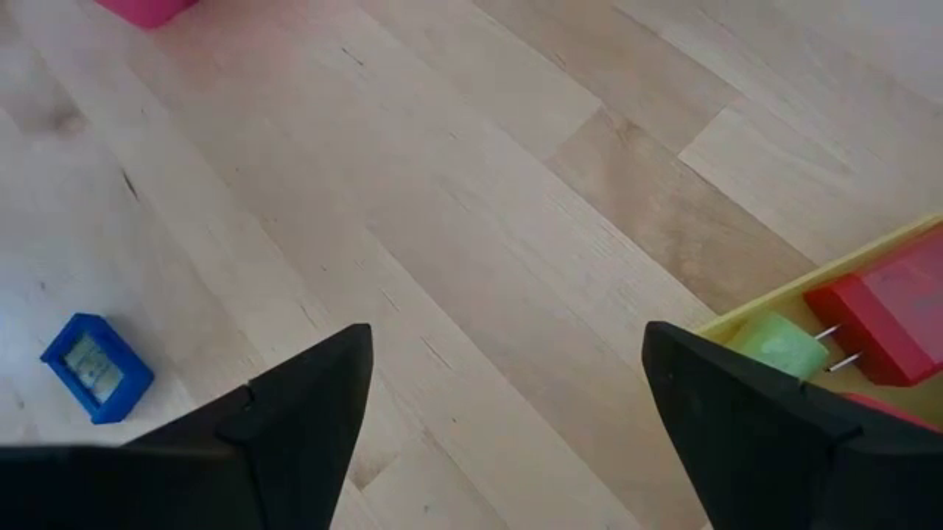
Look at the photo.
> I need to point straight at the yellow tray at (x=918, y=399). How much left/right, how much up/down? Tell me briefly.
It needs 6.9 in to the right and 2.6 in down.
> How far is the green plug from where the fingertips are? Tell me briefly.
Distance is 5.4 in.
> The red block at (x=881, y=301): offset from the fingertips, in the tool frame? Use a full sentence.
Move the gripper 5.8 in to the right, 0.9 in down and 2.8 in forward.
